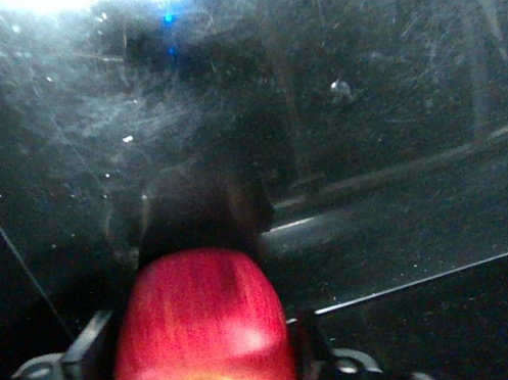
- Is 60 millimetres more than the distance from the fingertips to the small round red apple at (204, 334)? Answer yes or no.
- Yes
